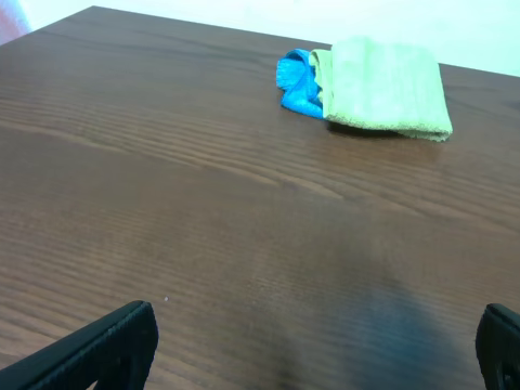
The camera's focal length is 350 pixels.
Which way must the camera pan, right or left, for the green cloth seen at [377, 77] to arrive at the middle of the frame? right
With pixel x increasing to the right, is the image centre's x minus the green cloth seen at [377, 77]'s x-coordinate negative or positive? negative
